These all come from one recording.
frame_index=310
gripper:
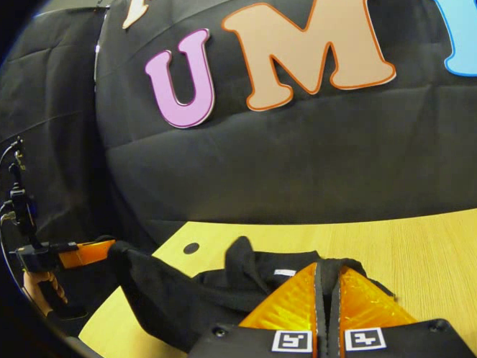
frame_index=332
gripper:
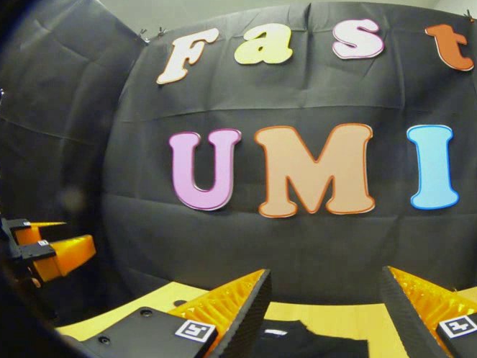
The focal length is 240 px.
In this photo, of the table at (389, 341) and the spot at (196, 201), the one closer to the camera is the table at (389, 341).
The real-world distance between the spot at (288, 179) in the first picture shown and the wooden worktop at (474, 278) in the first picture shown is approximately fifty centimetres.
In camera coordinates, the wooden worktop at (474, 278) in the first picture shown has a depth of twenty centimetres.
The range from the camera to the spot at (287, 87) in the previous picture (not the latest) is fifty centimetres.
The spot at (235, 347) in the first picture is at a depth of six centimetres.
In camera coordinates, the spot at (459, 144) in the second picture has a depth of forty-eight centimetres.
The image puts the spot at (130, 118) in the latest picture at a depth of one hundred one centimetres.
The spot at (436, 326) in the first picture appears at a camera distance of four centimetres.
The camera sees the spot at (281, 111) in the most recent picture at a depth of seventy-one centimetres.
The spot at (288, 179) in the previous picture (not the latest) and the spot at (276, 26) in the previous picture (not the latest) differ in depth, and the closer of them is the spot at (276, 26) in the previous picture (not the latest).
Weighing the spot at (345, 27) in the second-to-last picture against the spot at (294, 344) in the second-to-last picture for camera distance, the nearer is the spot at (294, 344) in the second-to-last picture.
